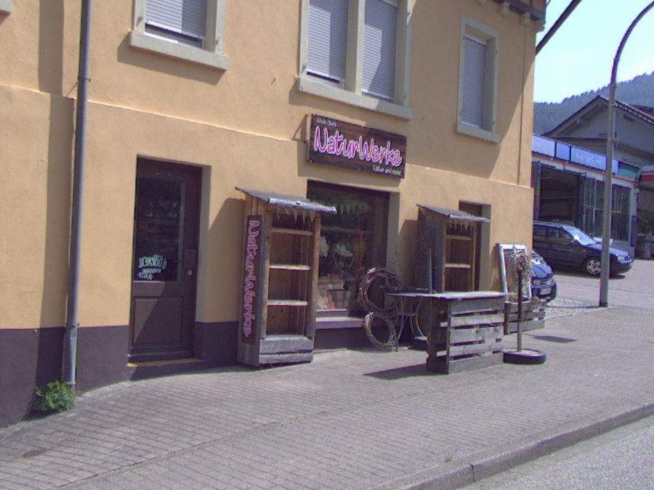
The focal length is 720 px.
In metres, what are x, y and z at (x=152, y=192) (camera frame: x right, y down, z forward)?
(-2.66, -0.78, 10.77)

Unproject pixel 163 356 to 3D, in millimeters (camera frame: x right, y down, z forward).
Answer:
(-1779, 1161, 7658)

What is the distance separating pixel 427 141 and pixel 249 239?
4.02 metres

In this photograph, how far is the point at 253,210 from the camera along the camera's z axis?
26.9 ft

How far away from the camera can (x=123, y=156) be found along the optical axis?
7.11 meters

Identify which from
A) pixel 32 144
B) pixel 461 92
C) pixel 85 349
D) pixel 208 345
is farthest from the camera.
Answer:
pixel 461 92

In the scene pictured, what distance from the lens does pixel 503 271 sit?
12.4m

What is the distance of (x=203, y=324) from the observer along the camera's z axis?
793 cm

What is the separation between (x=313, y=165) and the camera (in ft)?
30.0

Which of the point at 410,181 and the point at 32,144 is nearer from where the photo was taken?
the point at 32,144

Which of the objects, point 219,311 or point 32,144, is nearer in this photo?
point 32,144

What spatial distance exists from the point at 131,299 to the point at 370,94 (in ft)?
15.4

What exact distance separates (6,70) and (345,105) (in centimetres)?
461

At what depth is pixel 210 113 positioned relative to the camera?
7.95 m

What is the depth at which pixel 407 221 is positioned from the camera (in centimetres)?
1061

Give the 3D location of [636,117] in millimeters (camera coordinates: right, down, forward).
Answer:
(19396, -7774, 48728)

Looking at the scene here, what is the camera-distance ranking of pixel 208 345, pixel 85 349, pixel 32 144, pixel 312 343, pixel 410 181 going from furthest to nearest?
pixel 410 181, pixel 312 343, pixel 208 345, pixel 85 349, pixel 32 144

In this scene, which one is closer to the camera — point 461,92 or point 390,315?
point 390,315

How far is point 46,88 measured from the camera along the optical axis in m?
6.47

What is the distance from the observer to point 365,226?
36.6 ft

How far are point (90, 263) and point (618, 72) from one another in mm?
13343

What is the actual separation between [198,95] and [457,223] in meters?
4.99

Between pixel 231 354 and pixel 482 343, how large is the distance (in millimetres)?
2933
